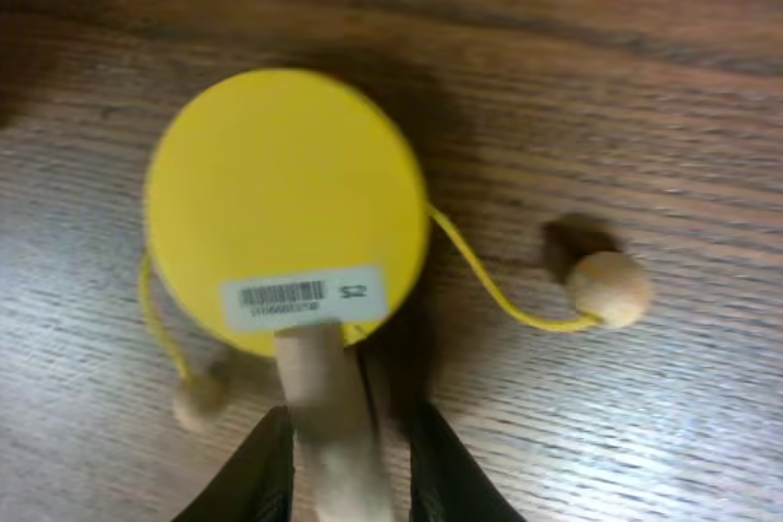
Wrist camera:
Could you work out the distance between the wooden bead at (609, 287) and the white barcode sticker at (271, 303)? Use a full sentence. distance from the wooden bead at (609, 287) to the white barcode sticker at (271, 303) is roughly 5.7 cm
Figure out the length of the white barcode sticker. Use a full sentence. The real-world length of the white barcode sticker comes to approximately 2.9 cm.
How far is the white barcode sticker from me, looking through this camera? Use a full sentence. The camera's distance to the white barcode sticker comes out to 8.2 cm.
